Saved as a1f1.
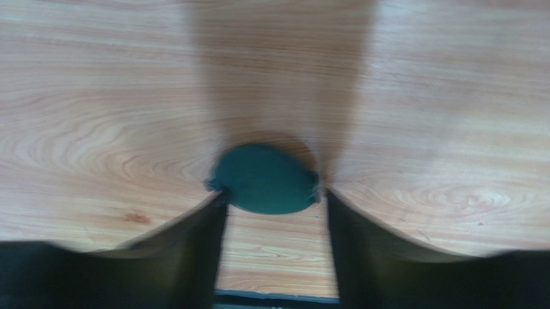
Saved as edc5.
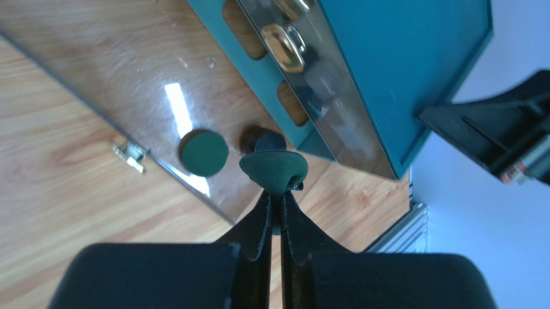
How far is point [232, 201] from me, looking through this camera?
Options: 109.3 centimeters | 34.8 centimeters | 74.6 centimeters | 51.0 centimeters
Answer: 34.8 centimeters
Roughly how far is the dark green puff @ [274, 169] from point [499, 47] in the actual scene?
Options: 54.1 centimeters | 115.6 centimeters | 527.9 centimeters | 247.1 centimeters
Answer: 54.1 centimeters
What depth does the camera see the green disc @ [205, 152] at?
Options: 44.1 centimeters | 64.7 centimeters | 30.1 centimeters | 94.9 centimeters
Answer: 30.1 centimeters
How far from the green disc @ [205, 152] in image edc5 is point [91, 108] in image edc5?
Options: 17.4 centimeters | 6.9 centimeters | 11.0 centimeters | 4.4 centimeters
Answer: 11.0 centimeters
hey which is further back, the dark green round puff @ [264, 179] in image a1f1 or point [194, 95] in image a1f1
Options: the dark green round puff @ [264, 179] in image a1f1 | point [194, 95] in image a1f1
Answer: the dark green round puff @ [264, 179] in image a1f1
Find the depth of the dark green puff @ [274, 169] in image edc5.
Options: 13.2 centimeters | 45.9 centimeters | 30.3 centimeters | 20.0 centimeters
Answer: 13.2 centimeters
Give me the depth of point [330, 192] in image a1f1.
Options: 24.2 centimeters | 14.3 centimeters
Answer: 14.3 centimeters
